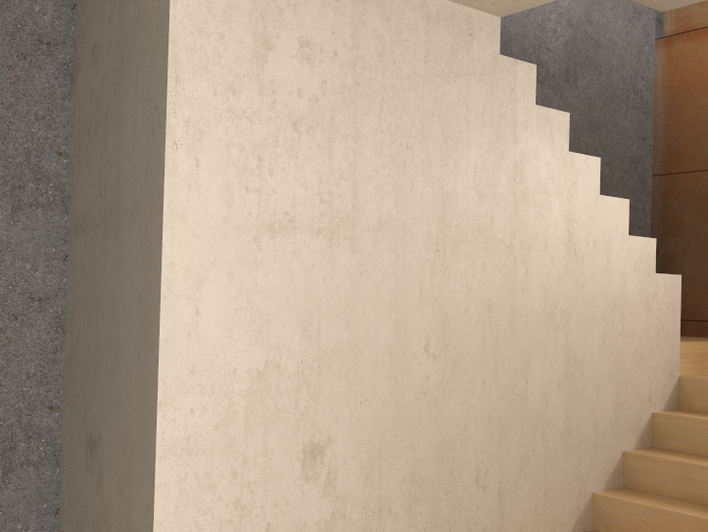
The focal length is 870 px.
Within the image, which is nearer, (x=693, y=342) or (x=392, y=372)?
(x=392, y=372)

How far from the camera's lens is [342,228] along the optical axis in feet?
10.7

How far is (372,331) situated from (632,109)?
3.36 meters

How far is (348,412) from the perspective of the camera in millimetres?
3265

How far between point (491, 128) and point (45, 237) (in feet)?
6.27

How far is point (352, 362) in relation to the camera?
328cm

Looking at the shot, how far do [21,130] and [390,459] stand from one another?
6.27ft

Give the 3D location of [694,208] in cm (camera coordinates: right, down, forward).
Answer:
(221, -37, 580)

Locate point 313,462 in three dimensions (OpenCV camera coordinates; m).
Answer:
(-0.15, 0.72, 3.16)

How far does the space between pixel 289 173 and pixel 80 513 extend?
149cm

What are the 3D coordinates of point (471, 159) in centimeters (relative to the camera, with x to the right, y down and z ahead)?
(49, -45, 372)

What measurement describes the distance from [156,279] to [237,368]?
0.42 meters

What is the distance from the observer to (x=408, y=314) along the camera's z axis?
3.47 m

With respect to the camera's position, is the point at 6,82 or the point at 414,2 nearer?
the point at 6,82

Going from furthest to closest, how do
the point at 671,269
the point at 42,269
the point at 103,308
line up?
the point at 671,269, the point at 42,269, the point at 103,308

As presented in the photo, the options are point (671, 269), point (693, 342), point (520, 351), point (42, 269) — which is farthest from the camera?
point (671, 269)

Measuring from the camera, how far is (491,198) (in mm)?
3794

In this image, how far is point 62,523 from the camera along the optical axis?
332cm

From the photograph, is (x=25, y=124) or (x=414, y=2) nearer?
(x=25, y=124)

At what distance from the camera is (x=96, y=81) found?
3.23 m

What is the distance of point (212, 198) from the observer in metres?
2.90

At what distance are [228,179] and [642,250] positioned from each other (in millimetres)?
2488

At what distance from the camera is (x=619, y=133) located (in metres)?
5.81
